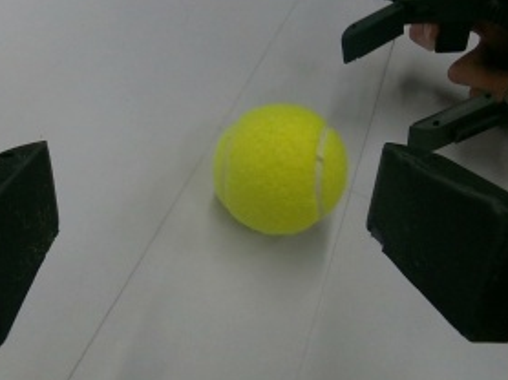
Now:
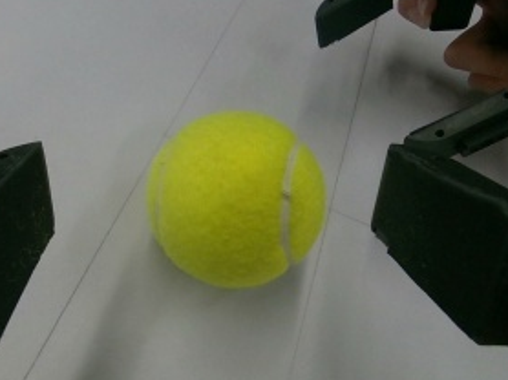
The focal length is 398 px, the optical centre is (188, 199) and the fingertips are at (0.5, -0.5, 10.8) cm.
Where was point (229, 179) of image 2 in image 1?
[280, 145]
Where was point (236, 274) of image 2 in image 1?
[282, 218]
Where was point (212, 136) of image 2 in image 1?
[267, 117]
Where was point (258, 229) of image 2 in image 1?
[299, 180]
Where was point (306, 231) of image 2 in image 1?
[333, 186]
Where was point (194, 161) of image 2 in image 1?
[254, 134]
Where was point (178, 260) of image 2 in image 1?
[236, 209]
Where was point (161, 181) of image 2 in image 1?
[228, 150]
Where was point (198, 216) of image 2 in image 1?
[256, 171]
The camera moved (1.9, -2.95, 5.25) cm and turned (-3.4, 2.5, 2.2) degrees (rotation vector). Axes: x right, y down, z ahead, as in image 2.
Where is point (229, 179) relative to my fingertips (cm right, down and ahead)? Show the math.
Match in image 1: (280, 145)
Lens distortion: small
Without the rotation = (280, 145) rotated by (3.4, -2.5, -2.2) degrees = (260, 118)
Disparity in y = 118 - 179 = -61 px
Pixels from centre = 118 - 199 = -81 px
Depth = (focal length × move down - pixels from centre × move ahead) / disparity = (398 × (-2.95) - (-81) × 5.25) / (-61) = (-1174.1 - (-425.25)) / (-61) = -748.85 / (-61) = 12.3 cm
Right of the camera = (x - centre x) × depth / focal length = (229 - 188) × 12.3 / 398 = 1.3 cm
Down from the camera = (y - centre y) × depth / focal length = (179 - 199) × 12.3 / 398 = -0.6 cm
From the fingertips = (right, down, depth) - fingertips = (1.3, -0.6, 12.3) - (0.5, -0.5, 10.8) = (0.8, -0.1, 1.5) cm
Between the fingers? maybe
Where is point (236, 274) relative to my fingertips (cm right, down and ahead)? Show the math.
Match in image 1: (282, 218)
Lens distortion: small
Without the rotation = (282, 218) rotated by (3.4, -2.5, -2.2) degrees = (264, 191)
Disparity in y = 191 - 274 = -83 px
Pixels from centre = 191 - 199 = -8 px
Depth = (focal length × move down - pixels from centre × move ahead) / disparity = (398 × (-2.95) - (-8) × 5.25) / (-83) = (-1174.1 - (-42)) / (-83) = -1132.1 / (-83) = 13.6 cm
Right of the camera = (x - centre x) × depth / focal length = (236 - 188) × 13.6 / 398 = 1.6 cm
Down from the camera = (y - centre y) × depth / focal length = (274 - 199) × 13.6 / 398 = 2.6 cm
From the fingertips = (right, down, depth) - fingertips = (1.6, 2.6, 13.6) - (0.5, -0.5, 10.8) = (1.1, 3.1, 2.8) cm
Between the fingers? no
